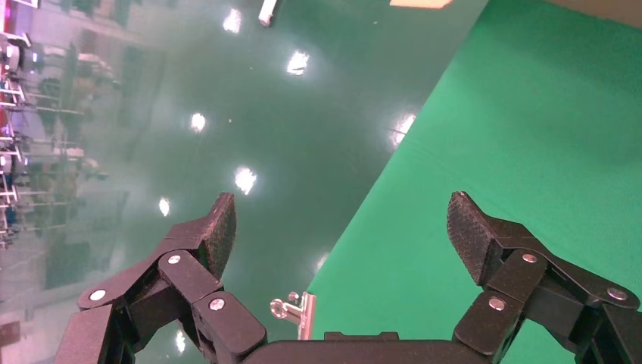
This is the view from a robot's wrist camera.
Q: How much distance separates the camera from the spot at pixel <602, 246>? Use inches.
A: The depth is 11.7in.
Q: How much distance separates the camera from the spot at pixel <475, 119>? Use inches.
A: The depth is 14.5in.
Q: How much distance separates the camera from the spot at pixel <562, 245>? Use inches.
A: The depth is 12.4in.
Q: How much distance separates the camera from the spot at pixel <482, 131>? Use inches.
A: The depth is 14.3in.
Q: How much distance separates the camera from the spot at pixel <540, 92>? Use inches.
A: The depth is 13.0in.
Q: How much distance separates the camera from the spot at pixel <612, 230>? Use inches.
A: The depth is 11.6in.
